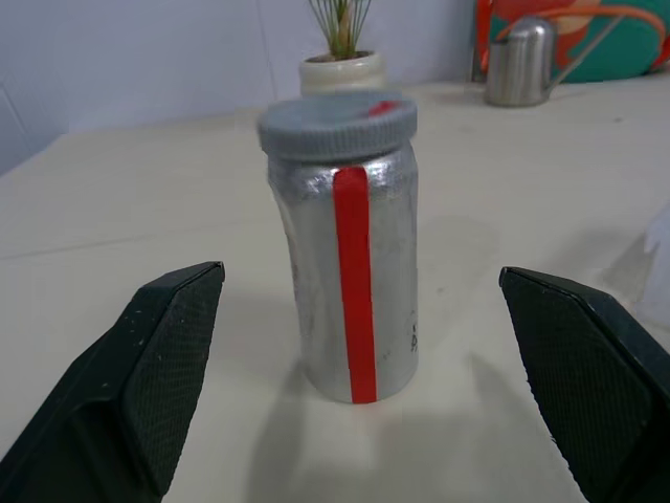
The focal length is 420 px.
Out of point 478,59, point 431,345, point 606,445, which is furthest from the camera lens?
point 478,59

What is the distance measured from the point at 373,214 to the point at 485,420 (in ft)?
0.297

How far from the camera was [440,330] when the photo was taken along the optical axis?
193 millimetres

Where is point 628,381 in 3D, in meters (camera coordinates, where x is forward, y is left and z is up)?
(0.061, -0.045, -0.020)

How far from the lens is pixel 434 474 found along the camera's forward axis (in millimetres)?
135

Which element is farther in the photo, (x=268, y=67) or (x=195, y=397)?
(x=268, y=67)

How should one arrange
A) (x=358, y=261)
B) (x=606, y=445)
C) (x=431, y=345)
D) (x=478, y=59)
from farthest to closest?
(x=478, y=59), (x=431, y=345), (x=358, y=261), (x=606, y=445)

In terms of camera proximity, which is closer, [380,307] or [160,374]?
[160,374]

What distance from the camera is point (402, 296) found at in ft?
0.476

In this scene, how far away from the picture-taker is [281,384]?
0.175m

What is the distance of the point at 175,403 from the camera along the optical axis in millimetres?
73

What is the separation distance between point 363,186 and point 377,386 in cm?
8.4

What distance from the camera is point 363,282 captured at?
0.437 feet

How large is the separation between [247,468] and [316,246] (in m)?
0.083

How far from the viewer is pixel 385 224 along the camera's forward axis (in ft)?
0.408

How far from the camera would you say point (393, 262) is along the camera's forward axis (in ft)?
0.438

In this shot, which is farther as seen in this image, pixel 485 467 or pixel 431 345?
pixel 431 345

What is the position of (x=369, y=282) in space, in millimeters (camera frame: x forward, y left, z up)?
(133, -12, -10)

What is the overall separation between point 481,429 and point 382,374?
40 mm

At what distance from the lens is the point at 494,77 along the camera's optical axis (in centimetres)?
54.4

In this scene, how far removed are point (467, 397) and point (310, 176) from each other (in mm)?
107

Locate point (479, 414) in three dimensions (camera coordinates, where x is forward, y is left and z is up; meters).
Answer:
(0.152, -0.055, -0.061)

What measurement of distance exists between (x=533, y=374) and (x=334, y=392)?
9.3cm
